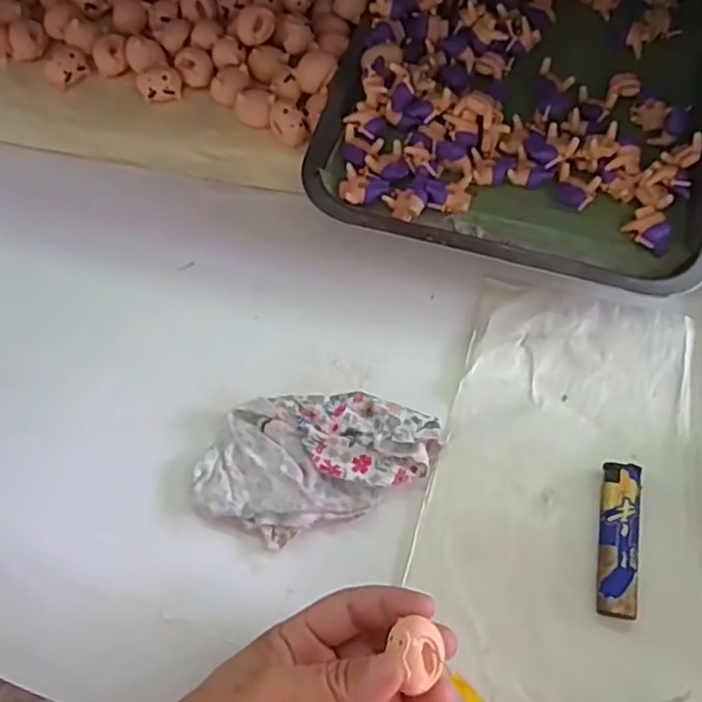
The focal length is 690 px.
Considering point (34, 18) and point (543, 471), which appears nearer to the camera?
point (543, 471)

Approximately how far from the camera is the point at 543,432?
1.315 ft

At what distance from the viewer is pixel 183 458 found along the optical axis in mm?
389

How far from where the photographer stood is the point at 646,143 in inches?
18.65

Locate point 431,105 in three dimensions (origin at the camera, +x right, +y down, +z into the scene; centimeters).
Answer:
(5.3, -16.4, 45.7)

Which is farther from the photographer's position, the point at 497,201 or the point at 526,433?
the point at 497,201

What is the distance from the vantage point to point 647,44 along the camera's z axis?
20.03 inches

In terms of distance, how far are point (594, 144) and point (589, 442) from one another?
0.618 feet

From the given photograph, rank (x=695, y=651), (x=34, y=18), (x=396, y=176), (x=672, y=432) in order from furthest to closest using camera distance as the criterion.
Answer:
1. (x=34, y=18)
2. (x=396, y=176)
3. (x=672, y=432)
4. (x=695, y=651)

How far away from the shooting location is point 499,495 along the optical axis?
1.263 ft

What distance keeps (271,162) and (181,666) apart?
1.045 ft

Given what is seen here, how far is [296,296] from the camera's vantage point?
0.44 meters

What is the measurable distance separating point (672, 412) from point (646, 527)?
7.2 cm

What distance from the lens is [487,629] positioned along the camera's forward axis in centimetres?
35.8

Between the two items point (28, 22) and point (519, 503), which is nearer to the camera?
point (519, 503)

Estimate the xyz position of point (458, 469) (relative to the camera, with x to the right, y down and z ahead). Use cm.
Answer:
(6.1, 6.8, 39.1)

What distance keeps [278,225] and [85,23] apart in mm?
210

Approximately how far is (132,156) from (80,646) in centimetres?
32.0

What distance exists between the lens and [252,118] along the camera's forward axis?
1.562ft

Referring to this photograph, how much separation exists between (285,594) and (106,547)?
10.0 cm

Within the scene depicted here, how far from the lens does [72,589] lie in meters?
0.36

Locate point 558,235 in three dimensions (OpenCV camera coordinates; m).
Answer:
(0.135, -0.075, 0.446)

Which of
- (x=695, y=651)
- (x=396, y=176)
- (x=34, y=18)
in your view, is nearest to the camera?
(x=695, y=651)
